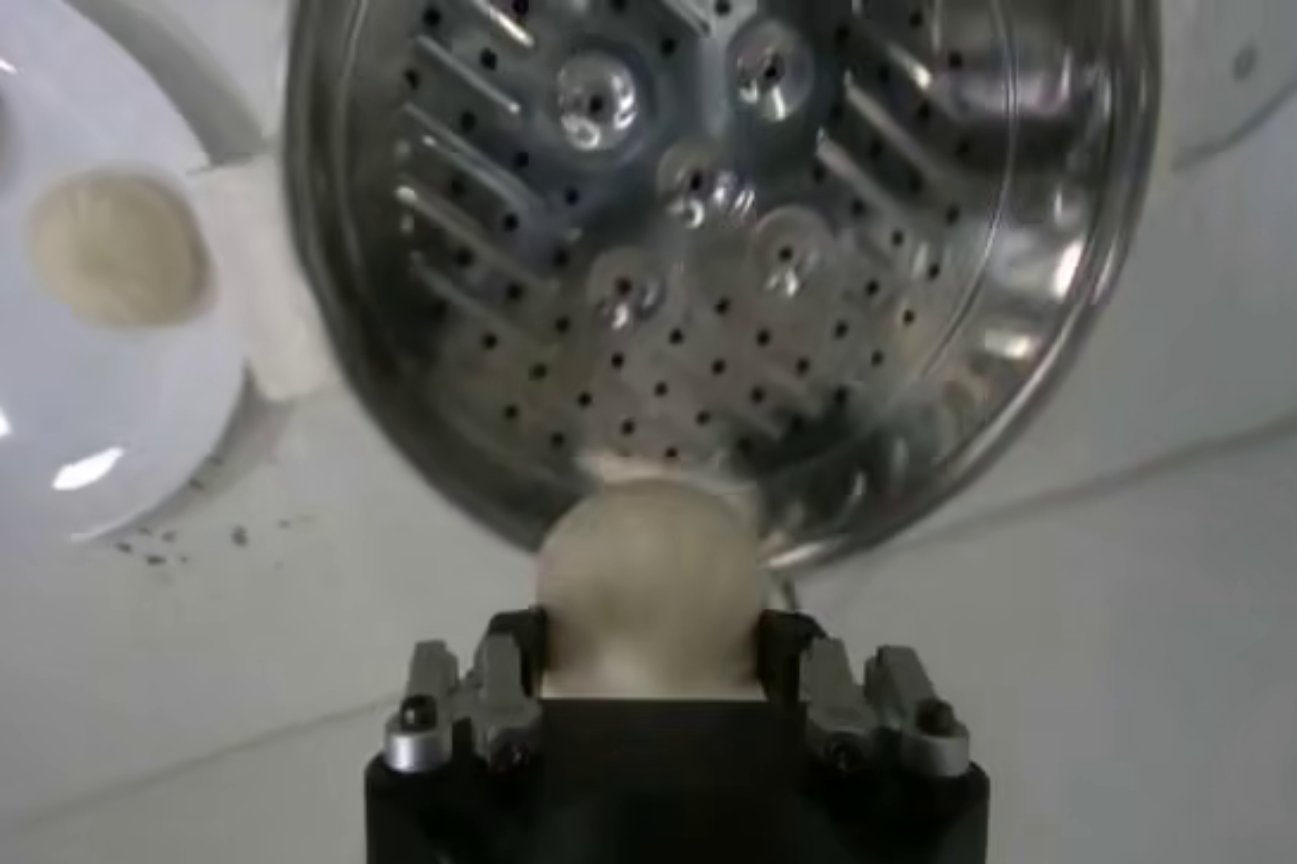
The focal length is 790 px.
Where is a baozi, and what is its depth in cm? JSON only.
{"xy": [648, 581], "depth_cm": 21.7}
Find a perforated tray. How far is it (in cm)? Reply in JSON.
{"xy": [700, 215], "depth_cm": 33.9}
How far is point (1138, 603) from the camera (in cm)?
64.7
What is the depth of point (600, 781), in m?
0.14
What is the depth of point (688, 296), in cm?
35.0
